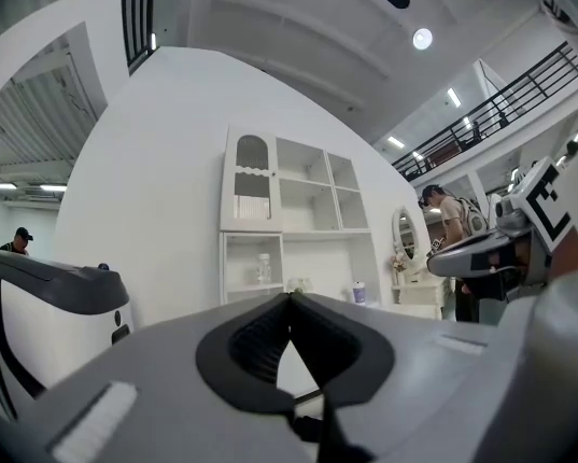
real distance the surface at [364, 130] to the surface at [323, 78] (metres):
2.42
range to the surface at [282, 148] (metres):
1.06
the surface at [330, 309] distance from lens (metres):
0.09
